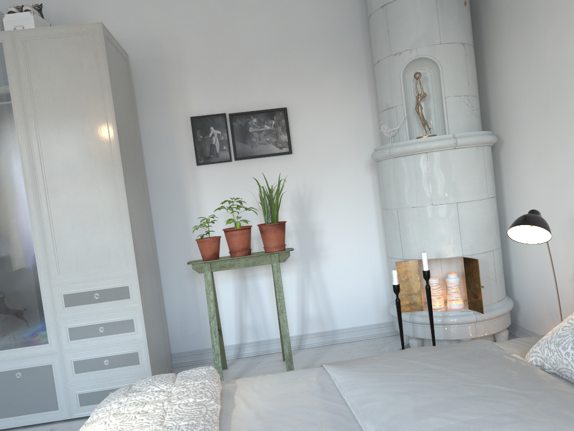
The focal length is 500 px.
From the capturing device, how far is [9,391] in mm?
2775

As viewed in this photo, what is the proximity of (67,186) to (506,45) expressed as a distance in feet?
8.77

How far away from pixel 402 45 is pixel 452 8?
35 cm

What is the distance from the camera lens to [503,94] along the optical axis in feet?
10.1

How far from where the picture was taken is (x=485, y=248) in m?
2.94

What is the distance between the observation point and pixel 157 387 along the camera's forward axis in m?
1.46

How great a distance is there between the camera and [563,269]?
8.83 feet

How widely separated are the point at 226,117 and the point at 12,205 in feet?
9.22

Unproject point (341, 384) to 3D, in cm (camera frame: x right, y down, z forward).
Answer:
(15, 45, 140)

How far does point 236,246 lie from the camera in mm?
3052

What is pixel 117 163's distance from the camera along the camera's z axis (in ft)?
9.06

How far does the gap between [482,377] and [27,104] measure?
8.60ft

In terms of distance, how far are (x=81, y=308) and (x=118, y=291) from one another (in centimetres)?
22

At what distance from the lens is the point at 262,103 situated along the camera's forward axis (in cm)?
355

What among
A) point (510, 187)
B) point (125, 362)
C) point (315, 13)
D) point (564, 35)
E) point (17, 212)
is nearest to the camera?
point (564, 35)

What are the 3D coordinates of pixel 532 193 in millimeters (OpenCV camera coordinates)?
(1428, -182, 2888)

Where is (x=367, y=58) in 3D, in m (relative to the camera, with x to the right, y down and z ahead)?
(0.58, -1.20, 3.59)

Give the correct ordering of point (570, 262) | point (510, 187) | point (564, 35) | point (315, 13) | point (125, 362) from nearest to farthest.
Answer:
point (564, 35), point (570, 262), point (125, 362), point (510, 187), point (315, 13)

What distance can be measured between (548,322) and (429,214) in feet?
3.06

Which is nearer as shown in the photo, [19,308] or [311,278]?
[311,278]

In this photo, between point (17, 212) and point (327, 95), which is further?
point (17, 212)

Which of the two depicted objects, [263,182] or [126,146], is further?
[263,182]

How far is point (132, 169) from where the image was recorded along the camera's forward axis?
3.04 metres
